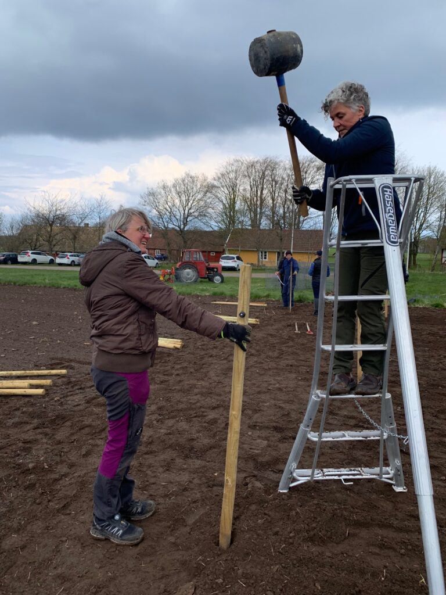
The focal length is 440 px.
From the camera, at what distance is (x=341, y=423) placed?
5152 millimetres

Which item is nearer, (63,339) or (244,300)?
(244,300)

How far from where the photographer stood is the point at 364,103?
314cm

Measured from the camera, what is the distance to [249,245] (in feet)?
194

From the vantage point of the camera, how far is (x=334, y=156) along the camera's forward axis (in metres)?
2.87

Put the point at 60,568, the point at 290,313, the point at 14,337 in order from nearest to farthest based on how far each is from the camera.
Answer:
the point at 60,568 < the point at 14,337 < the point at 290,313

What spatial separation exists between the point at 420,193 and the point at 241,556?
2.48m

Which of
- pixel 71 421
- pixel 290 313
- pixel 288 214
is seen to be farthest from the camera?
pixel 288 214

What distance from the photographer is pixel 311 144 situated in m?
2.90

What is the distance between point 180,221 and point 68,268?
19.2 m

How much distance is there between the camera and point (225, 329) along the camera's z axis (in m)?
2.82

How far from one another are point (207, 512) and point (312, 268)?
12351mm

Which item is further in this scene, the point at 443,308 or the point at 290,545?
the point at 443,308

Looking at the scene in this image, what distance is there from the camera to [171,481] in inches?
150

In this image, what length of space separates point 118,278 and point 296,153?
5.00ft

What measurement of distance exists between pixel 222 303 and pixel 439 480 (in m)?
13.5

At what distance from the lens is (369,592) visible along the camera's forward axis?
2.54m

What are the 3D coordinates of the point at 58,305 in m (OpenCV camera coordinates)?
(-5.54, 0.28, 14.88)

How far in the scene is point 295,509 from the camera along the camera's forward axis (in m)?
3.30

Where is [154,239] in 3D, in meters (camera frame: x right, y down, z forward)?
(-10.23, -8.75, 66.31)

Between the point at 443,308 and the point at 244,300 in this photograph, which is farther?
the point at 443,308

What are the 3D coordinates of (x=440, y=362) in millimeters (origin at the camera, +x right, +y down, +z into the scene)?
(3921, 1167, 7973)

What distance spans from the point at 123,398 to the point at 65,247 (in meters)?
62.8
